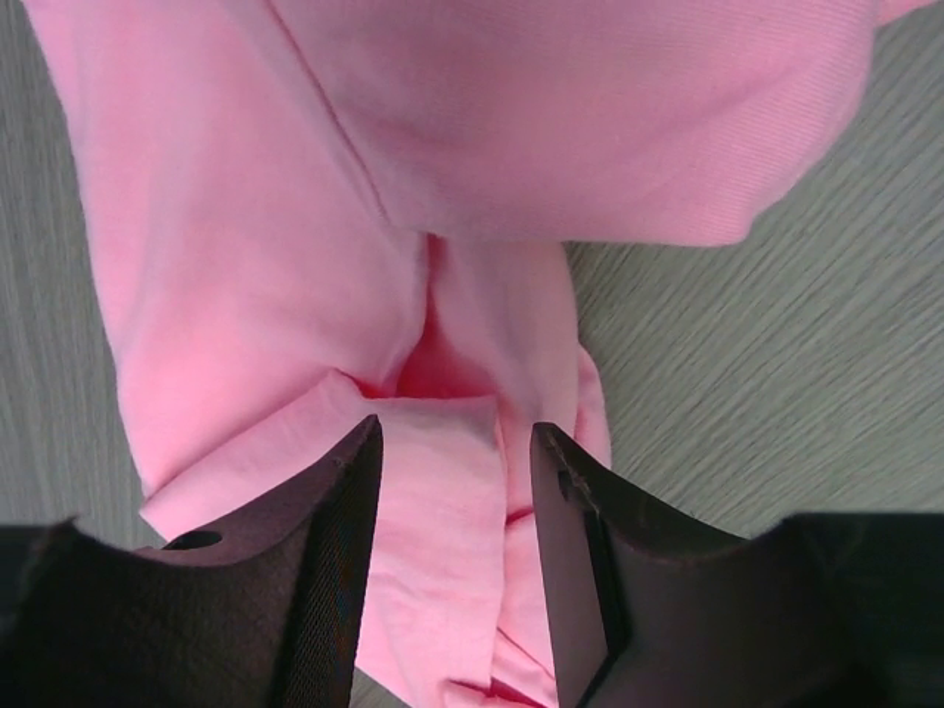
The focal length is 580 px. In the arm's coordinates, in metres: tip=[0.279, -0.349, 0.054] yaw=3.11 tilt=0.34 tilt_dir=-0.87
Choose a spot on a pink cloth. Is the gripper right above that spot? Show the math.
Pink cloth: pixel (276, 151)
Where the gripper would land: (478, 376)
Offset right in the image ≈ -0.053 m
Offset up in the image ≈ 0.059 m
Image right, in the arm's axes = (cos(yaw), sin(yaw)) = (cos(3.11), sin(3.11)) = (-1.000, 0.032)
Image up, in the arm's axes = (-sin(yaw), cos(yaw)) = (-0.032, -1.000)
Move = offset right × image right + offset up × image up = -0.053 × (-1.000, 0.032) + 0.059 × (-0.032, -1.000) = (0.051, -0.061) m
Goal = tip + move = (0.279, -0.349) + (0.051, -0.061) = (0.330, -0.410) m
Distance to move = √(0.051² + (-0.061)²) = 0.080 m
Lined up (within 0.02 m)? 0.080 ≥ 0.02, so no
